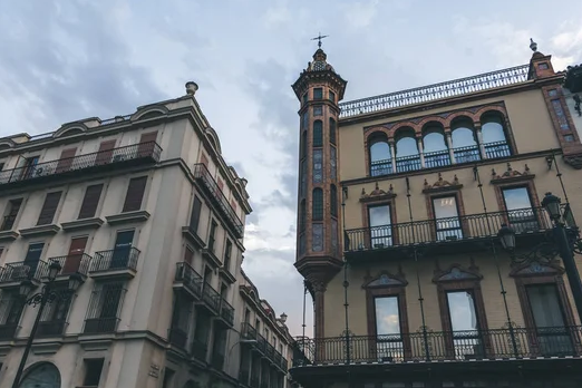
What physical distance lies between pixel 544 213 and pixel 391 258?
629cm

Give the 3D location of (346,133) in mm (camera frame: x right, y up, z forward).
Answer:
(2920, 3208, 22713)

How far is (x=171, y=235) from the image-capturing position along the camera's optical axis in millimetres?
21601

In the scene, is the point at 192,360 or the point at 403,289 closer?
the point at 403,289

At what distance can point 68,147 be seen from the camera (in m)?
27.0

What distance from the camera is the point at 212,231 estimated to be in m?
27.6

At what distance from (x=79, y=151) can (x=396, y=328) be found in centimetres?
2131

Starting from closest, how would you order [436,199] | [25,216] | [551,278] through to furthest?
[551,278], [436,199], [25,216]

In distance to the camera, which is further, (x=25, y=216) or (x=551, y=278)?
(x=25, y=216)

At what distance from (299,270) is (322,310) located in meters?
2.02

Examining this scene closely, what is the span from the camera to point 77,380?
59.3 ft

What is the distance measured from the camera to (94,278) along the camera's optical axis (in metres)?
20.3

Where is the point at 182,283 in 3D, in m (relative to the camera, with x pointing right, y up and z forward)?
(-5.42, -4.48, 21.19)

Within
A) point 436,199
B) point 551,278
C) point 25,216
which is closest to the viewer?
point 551,278

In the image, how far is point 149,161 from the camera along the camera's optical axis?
927 inches

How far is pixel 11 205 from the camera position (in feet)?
85.4

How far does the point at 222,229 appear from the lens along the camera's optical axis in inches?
1148

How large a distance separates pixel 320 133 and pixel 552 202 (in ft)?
45.8

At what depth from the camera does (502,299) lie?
16258 mm

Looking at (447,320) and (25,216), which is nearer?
(447,320)

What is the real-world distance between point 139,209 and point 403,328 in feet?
47.5

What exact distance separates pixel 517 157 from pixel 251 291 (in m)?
22.4

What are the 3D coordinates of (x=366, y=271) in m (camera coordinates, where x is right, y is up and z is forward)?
(3.26, -3.36, 18.48)
